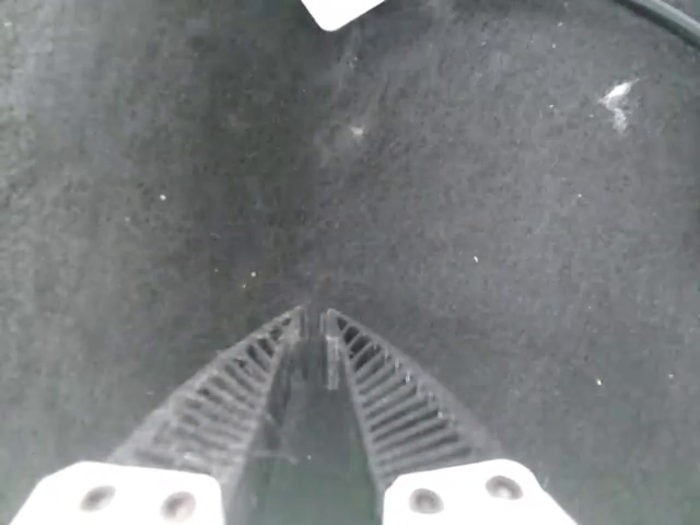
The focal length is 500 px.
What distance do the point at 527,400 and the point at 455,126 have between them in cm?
8.4

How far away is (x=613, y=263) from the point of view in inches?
5.80

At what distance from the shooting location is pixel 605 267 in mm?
147

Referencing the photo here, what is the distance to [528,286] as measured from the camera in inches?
5.83

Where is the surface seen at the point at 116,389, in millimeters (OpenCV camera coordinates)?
(-67, 40, 146)

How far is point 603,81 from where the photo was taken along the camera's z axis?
14.8 cm

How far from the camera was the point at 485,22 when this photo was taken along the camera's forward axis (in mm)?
149

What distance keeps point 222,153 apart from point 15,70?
0.225ft

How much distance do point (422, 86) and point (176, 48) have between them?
0.07m

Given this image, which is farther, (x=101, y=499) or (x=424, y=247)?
(x=424, y=247)

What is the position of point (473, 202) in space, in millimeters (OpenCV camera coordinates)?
(39, -16, 149)

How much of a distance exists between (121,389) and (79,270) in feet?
0.12

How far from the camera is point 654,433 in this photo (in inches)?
5.74

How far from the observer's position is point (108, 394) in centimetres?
14.7

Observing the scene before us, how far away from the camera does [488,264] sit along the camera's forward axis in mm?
149

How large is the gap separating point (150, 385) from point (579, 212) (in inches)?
5.32

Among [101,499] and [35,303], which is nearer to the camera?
[101,499]

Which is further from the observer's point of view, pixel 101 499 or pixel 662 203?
pixel 662 203

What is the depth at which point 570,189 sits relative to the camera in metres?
0.15

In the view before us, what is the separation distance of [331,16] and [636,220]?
0.11m

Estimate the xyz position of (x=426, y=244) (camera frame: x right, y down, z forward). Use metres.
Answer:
(0.025, -0.003, 0.149)
